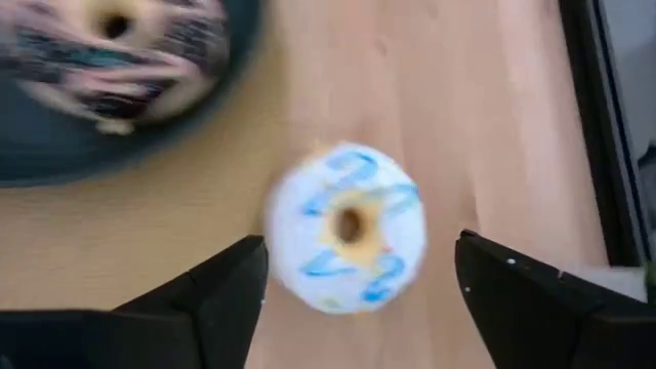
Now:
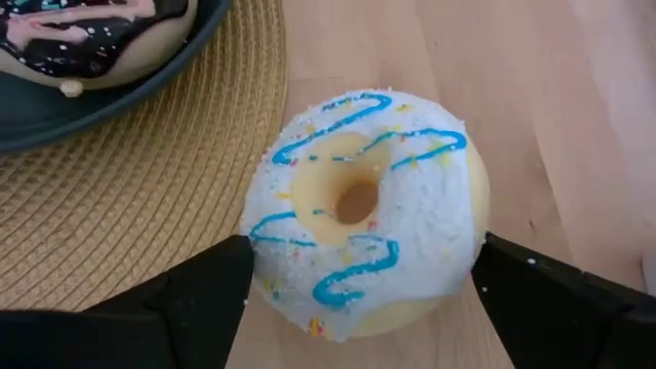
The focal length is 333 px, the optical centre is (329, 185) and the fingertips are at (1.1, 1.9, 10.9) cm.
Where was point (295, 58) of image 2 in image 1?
[292, 106]
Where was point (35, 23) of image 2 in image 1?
[95, 77]
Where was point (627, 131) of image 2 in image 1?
[537, 180]
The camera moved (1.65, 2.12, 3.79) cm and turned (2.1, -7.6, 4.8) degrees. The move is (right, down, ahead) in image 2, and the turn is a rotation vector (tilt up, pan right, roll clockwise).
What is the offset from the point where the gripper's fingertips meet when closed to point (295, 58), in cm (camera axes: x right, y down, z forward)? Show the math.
Match in image 1: (292, 106)
Lens distortion: small
With the camera's turn undone = (292, 106) rotated by (-2.1, 7.6, -4.8) degrees = (331, 121)
Disparity in y = 121 - 58 = 63 px
Pixels from centre = 121 - 185 = -64 px
Depth = (focal length * move down - pixels from centre * move ahead) / disparity = (333 * 2.12 - (-64) * 3.79) / 63 = (705.96 - (-242.56)) / 63 = 948.52 / 63 = 15.1 cm
Right of the camera = (x - centre x) * depth / focal length = (295 - 329) * 15.1 / 333 = -1.5 cm
Down from the camera = (y - centre y) * depth / focal length = (58 - 185) * 15.1 / 333 = -5.8 cm
Offset = (right, down, depth) - fingertips = (-1.5, -5.8, 15.1) - (1.1, 1.9, 10.9) = (-2.6, -7.7, 4.2) cm
Between the fingers? no
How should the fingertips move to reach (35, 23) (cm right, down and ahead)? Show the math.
Match in image 1: (95, 77)
Lens distortion: small
With the camera's turn undone = (95, 77) rotated by (-2.1, 7.6, -4.8) degrees = (151, 115)
Disparity in x = 151 - 35 = 116 px
Pixels from centre = 151 - 329 = -178 px
Depth = (focal length * move right - pixels from centre * move ahead) / disparity = (333 * 1.65 - (-178) * 3.79) / 116 = (549.45 - (-674.62)) / 116 = 1224.07 / 116 = 10.6 cm
Right of the camera ~ -9.5 cm
Down from the camera ~ -5.2 cm
Offset = (right, down, depth) - fingertips = (-9.5, -5.2, 10.6) - (1.1, 1.9, 10.9) = (-10.6, -7.1, -0.3) cm
Between the fingers? no
